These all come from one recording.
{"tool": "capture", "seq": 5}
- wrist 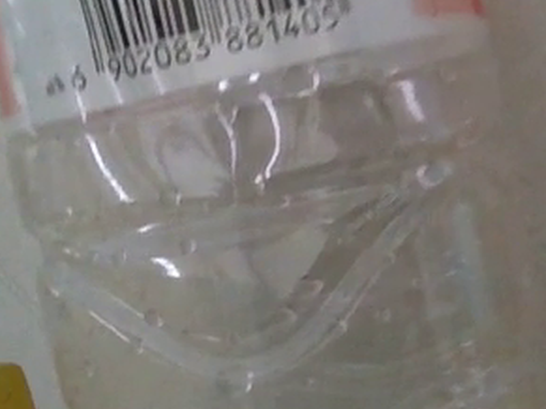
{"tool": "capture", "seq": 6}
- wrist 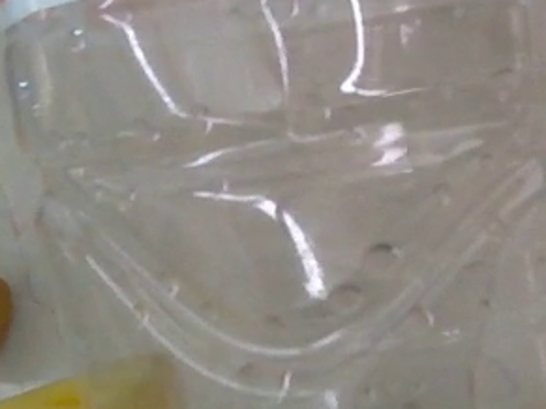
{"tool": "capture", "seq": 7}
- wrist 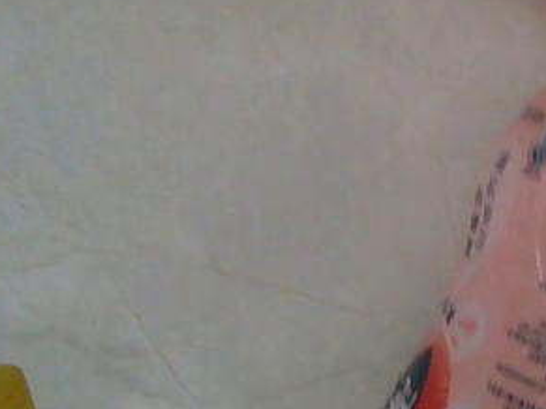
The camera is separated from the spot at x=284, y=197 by 11 inches.
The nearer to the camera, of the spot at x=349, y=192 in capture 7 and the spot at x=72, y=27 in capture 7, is the spot at x=349, y=192 in capture 7.
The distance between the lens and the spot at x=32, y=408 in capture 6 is 3 inches.
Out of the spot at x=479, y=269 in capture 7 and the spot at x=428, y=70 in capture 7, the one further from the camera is the spot at x=428, y=70 in capture 7.
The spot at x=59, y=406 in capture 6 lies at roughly 3 inches from the camera.
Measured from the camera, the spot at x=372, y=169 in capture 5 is 3 inches away.
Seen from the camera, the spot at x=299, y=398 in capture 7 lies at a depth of 11 inches.
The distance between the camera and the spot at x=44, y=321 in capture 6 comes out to 13 inches.
